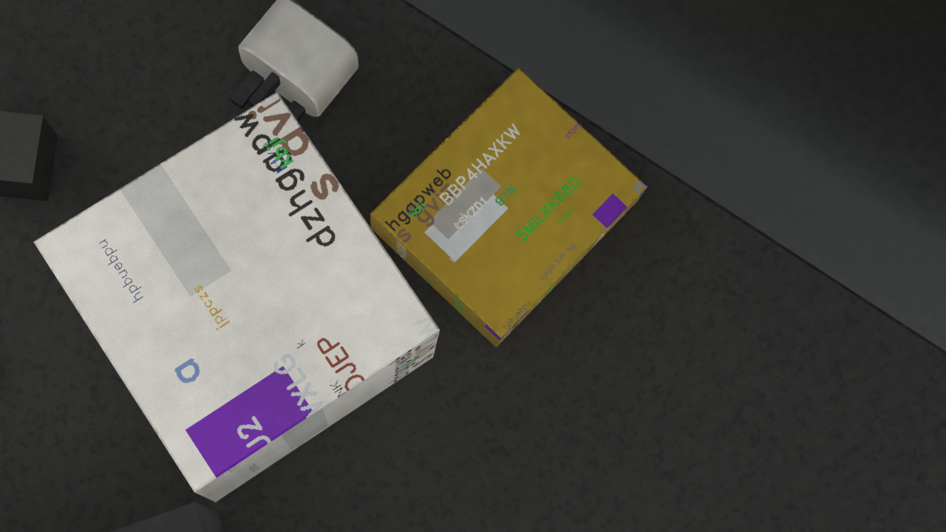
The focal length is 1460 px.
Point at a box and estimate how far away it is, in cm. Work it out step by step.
Location: (241, 298)
Edges: (158, 164), (327, 427)
Size in pixels = sqrt((327 - 158)**2 + (427 - 164)**2) = 313 px
Physical size ~ 12.1 cm
Depth = focal length * physical size / size in pixels = 1460 * 12.1 / 313 = 56.4 cm
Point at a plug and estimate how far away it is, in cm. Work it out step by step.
Location: (294, 60)
Edges: (246, 36), (329, 103)
Size in pixels = sqrt((329 - 246)**2 + (103 - 36)**2) = 107 px
Physical size ~ 4.4 cm
Depth = focal length * physical size / size in pixels = 1460 * 4.4 / 107 = 60.0 cm
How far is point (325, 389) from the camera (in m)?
0.533
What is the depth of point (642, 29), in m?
0.619
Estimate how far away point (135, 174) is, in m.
0.618
